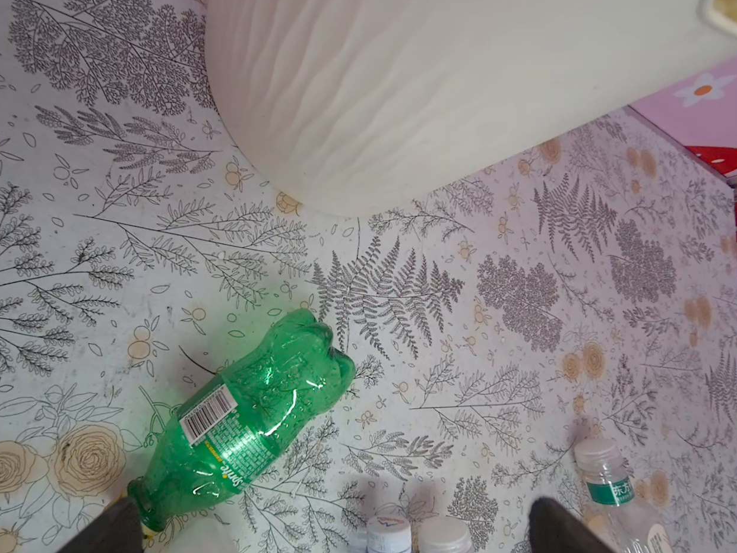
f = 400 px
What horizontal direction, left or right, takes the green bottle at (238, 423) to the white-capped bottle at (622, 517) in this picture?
Right
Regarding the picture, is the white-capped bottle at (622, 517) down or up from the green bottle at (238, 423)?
Down
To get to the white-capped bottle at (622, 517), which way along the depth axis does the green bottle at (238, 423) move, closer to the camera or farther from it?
Farther
